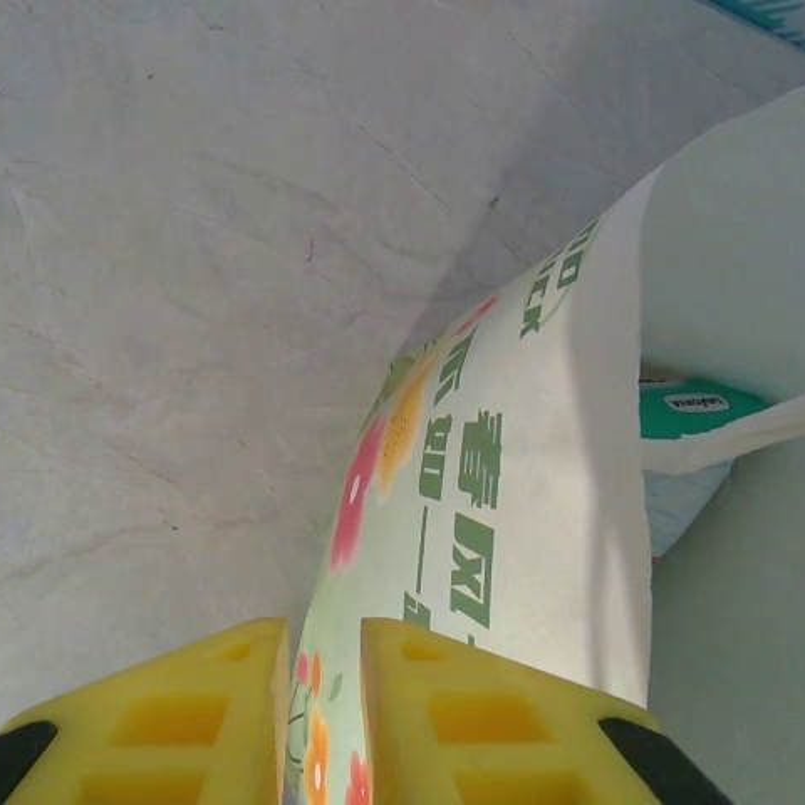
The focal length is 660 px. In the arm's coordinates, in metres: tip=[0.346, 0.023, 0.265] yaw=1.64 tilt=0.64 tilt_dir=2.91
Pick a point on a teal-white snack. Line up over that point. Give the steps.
Teal-white snack: at (678, 406)
Going straight down, the gripper lands at: (219, 550)
Offset right in the image ~ 0.139 m
Offset up in the image ~ 0.052 m
Image right, in the arm's axes = (cos(yaw), sin(yaw)) = (cos(1.64), sin(1.64)) = (-0.069, 0.998)
Image up, in the arm's axes = (-sin(yaw), cos(yaw)) = (-0.998, -0.069)
Move = offset right * image right + offset up * image up = 0.139 * (-0.069, 0.998) + 0.052 * (-0.998, -0.069) = (-0.061, 0.135) m
Target = tip + move = (0.346, 0.023) + (-0.061, 0.135) = (0.285, 0.158) m
Length of the move = sqrt((-0.061)**2 + 0.135**2) = 0.148 m
Lined up already (within 0.02 m)? 0.148 >= 0.02, so no
